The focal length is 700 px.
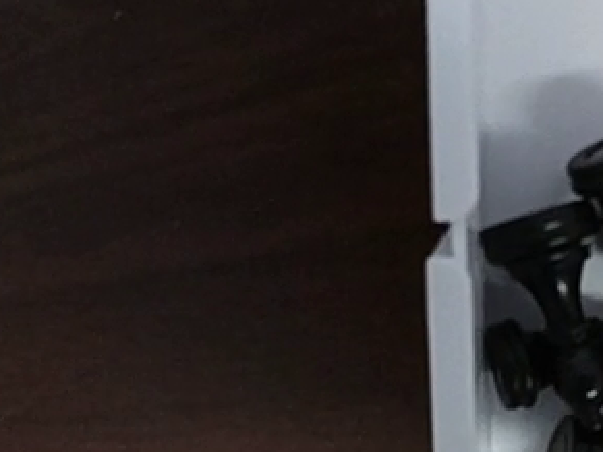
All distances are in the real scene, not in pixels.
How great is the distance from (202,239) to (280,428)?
4.1 cm

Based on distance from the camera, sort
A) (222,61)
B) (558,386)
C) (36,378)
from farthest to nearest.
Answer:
(36,378) → (222,61) → (558,386)

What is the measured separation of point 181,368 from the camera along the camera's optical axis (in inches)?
5.75

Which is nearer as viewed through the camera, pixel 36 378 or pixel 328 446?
pixel 328 446

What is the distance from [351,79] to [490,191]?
33 mm

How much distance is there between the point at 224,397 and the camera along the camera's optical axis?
144 mm

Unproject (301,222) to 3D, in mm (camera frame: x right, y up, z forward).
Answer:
(0, 1, 134)

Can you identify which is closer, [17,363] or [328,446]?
[328,446]

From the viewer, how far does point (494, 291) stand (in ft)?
0.40

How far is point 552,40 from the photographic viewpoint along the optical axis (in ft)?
0.39

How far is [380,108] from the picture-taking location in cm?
12.7

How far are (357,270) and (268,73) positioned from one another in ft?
0.14

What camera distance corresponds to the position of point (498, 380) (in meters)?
0.12

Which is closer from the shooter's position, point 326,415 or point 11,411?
point 326,415

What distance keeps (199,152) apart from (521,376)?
75 mm

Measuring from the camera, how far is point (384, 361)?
13.2 cm

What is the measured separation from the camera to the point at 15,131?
154 mm

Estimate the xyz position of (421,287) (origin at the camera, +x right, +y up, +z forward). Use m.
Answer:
(0.022, -0.011, 0.128)

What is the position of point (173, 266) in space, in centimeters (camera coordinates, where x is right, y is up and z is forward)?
(-2.7, -0.8, 14.4)

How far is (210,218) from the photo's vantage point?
140 mm

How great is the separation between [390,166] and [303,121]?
0.062 feet

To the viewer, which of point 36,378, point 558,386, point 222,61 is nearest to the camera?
point 558,386

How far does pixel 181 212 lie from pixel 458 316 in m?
0.07
